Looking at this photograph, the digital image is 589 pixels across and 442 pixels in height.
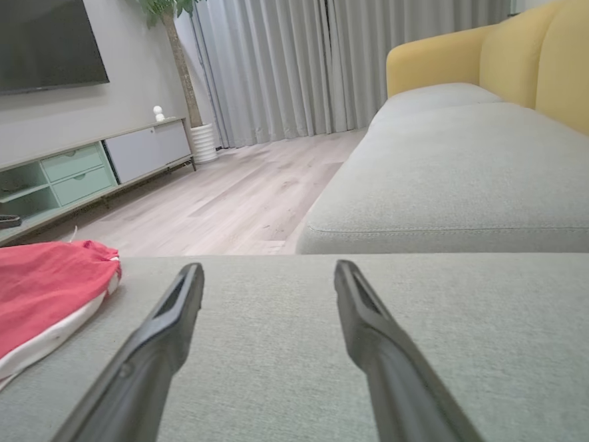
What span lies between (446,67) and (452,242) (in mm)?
2313

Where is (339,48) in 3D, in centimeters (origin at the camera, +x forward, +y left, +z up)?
(332.0, -41.9, 165.0)

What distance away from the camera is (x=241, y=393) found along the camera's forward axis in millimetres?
198

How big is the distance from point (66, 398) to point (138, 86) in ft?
10.52

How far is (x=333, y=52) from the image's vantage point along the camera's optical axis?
334.7 cm

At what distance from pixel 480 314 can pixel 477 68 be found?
2523mm

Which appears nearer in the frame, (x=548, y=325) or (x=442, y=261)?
(x=548, y=325)

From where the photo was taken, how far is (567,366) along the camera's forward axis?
18.6 centimetres

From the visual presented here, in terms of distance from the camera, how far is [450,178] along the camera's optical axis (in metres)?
0.57

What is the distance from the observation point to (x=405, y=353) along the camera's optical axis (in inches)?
2.78

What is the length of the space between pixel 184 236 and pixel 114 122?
1.65 meters

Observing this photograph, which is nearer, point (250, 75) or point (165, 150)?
point (165, 150)

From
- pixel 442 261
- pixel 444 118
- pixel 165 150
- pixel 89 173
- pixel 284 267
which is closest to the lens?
pixel 442 261

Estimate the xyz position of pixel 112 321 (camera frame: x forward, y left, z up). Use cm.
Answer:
(29.8, 17.7, -9.8)

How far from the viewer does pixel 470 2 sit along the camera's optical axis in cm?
289.8

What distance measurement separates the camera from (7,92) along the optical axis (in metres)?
1.80

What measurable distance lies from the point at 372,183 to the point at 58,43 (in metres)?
2.54

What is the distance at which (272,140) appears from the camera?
386.7cm

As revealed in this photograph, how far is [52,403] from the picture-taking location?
21.2cm

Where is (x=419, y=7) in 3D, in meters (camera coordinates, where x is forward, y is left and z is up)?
(3.018, -1.067, 1.830)

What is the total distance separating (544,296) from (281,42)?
3716 millimetres

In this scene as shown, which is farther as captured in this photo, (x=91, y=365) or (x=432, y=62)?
(x=432, y=62)

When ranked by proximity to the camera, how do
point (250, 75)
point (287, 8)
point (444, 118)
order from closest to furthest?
1. point (444, 118)
2. point (287, 8)
3. point (250, 75)
